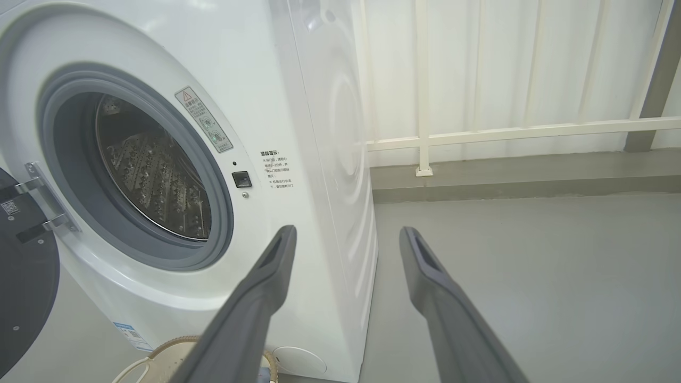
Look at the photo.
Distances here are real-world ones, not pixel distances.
how far is it the point at x=590, y=148 to the point at x=142, y=235
Tell me briefly. Answer: About 150.1 centimeters apart.
Give the depth of the point at x=202, y=269 relative to the camera. Tell me briefly. Answer: 44.7 centimeters.
Is it the case that the point at x=215, y=147 is closer to the camera than the point at x=142, y=235? Answer: yes
